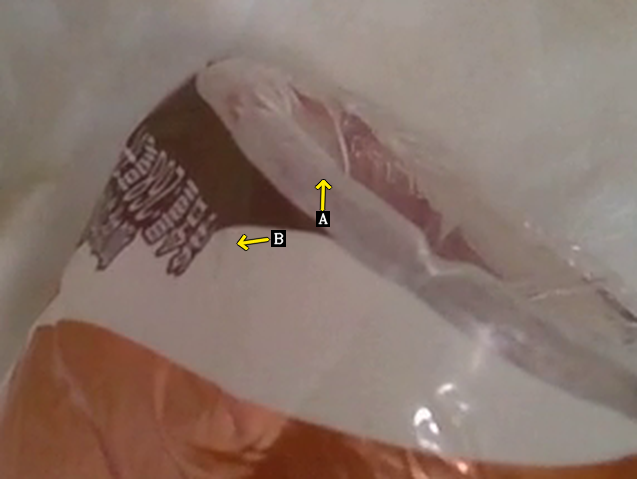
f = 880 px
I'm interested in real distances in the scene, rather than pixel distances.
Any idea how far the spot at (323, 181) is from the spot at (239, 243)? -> 8 millimetres.
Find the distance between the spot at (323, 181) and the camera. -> 67 millimetres.
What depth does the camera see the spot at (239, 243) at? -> 65 millimetres.
